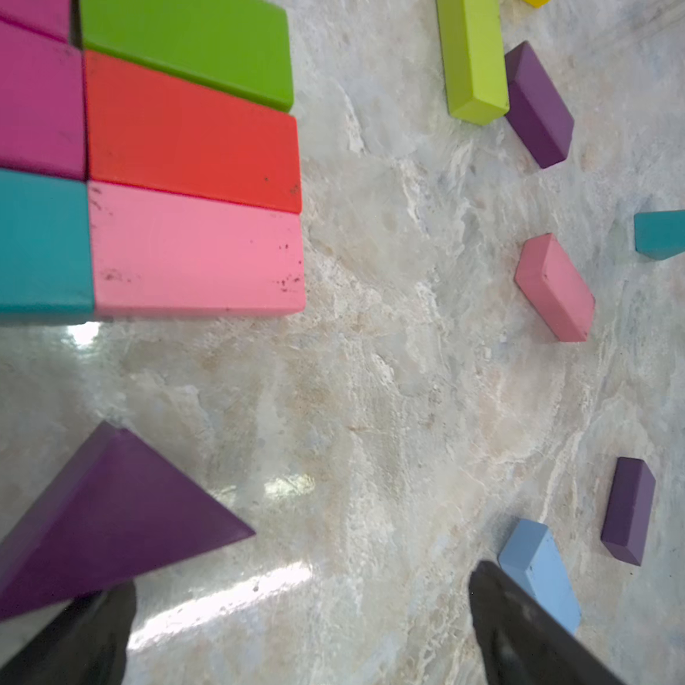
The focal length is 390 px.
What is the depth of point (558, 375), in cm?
24.3
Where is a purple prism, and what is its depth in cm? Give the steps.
Position in the image: (538, 115)
Edge pixels: (509, 121), (557, 92)
Span in the image = √((557 − 509)² + (121 − 92)²) = 56 px
Actual span ≈ 3.3 cm
Depth = focal length × actual span / span in the image = 390 × 3.3 / 56 = 23.0 cm
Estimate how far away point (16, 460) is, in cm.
9.5
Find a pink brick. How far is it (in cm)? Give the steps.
Position in the image: (550, 282)
Edge pixels: (525, 243), (587, 337)
Span in the image = √((587 − 525)² + (337 − 243)²) = 113 px
Actual span ≈ 6.5 cm
Depth = focal length × actual span / span in the image = 390 × 6.5 / 113 = 22.4 cm
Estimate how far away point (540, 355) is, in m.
0.232
